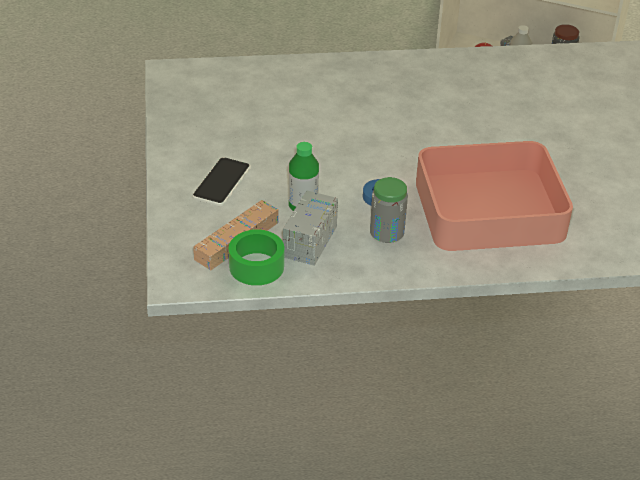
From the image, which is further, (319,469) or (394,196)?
(319,469)

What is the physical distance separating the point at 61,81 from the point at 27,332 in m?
1.221

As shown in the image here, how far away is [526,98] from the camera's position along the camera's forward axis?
268.1 centimetres

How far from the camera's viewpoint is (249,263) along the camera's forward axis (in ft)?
7.113

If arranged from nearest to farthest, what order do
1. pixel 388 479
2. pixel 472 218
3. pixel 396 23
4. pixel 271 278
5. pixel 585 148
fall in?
pixel 271 278
pixel 472 218
pixel 585 148
pixel 388 479
pixel 396 23

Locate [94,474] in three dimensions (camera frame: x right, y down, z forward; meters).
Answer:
(-0.540, 0.562, 2.875)

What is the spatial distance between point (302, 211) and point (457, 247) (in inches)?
11.93

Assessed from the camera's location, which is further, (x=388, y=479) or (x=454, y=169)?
(x=388, y=479)

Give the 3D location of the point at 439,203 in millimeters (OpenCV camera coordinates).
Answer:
(237, -73, 2385)

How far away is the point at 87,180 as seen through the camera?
373.3 cm

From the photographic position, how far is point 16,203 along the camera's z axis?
3.639 m

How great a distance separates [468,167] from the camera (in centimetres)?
245.2

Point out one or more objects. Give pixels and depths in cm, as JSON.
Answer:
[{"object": "jar", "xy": [388, 210], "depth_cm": 223.4}, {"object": "phone", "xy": [221, 181], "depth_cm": 241.2}]

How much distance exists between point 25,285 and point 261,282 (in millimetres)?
1379

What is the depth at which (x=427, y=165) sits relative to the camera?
2433mm

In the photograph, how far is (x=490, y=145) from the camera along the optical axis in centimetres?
242.2

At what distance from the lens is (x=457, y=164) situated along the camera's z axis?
2.443 m

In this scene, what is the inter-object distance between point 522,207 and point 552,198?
0.205 ft
